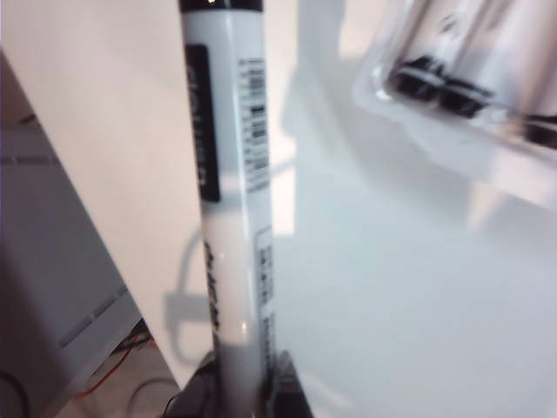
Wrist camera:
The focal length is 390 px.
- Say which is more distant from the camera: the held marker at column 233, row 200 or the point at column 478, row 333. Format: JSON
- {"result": "point at column 478, row 333"}
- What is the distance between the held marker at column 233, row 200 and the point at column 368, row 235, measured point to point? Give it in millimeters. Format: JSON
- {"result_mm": 104}
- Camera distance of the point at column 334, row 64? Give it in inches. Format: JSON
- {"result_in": 5.8}
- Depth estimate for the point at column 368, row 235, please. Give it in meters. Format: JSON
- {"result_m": 0.160}
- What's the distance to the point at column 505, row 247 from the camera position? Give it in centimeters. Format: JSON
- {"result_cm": 15.3}
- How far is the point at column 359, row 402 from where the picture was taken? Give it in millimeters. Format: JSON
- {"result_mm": 178}
